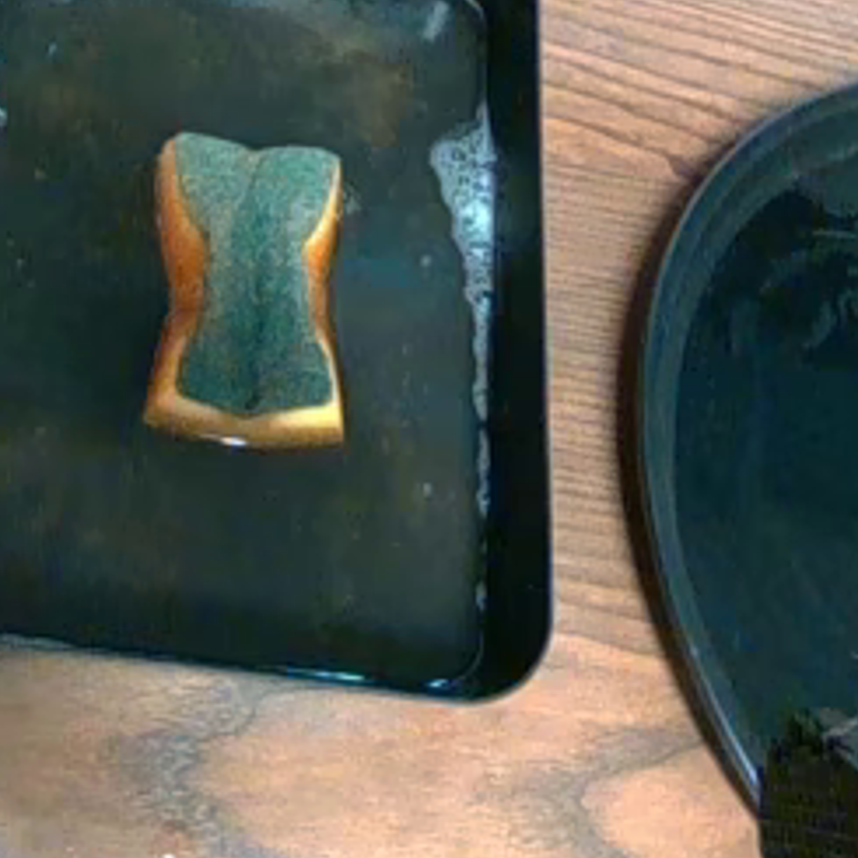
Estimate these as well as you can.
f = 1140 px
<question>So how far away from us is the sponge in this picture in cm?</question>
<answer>approx. 32.2 centimetres</answer>
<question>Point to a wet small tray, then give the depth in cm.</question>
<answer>(8, 429), 31.8 centimetres</answer>
